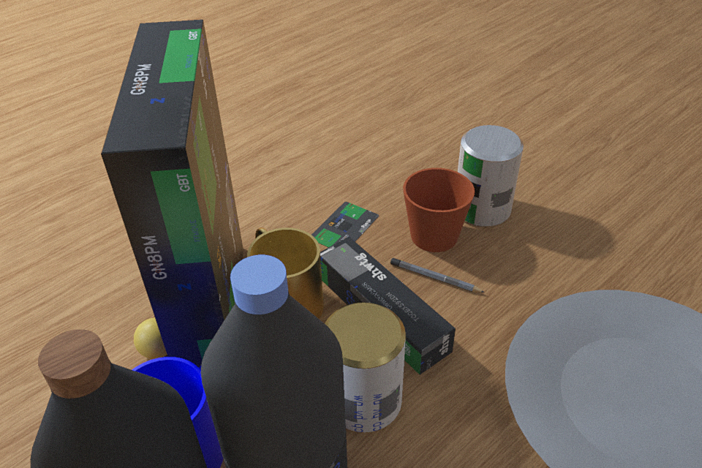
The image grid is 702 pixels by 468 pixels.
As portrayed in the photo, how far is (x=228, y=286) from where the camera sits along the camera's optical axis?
0.652m

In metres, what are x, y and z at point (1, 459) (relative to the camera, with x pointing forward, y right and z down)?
(0.622, -0.327, 0.211)

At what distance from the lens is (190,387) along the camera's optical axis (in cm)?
60.4

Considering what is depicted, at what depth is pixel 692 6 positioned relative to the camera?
1319 mm

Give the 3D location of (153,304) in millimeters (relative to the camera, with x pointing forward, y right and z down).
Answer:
(578, -171, 61)

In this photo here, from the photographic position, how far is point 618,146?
3.196 feet

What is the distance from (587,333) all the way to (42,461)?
551mm

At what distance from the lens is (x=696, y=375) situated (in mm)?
673

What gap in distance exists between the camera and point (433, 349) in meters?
0.671

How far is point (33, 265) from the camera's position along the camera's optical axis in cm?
81.2

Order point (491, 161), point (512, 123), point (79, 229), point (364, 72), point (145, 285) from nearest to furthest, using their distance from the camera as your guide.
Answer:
point (145, 285) → point (491, 161) → point (79, 229) → point (512, 123) → point (364, 72)

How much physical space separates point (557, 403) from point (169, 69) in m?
0.474

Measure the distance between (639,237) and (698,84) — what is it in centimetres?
42.6

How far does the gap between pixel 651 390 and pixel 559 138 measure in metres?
0.445

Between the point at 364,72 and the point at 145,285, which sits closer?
the point at 145,285

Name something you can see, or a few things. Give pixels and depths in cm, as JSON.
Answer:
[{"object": "bottle", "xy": [274, 377], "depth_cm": 37.5}, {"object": "card", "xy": [344, 224], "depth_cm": 85.6}]

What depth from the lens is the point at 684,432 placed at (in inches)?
24.66

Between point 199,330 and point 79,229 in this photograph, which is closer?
point 199,330
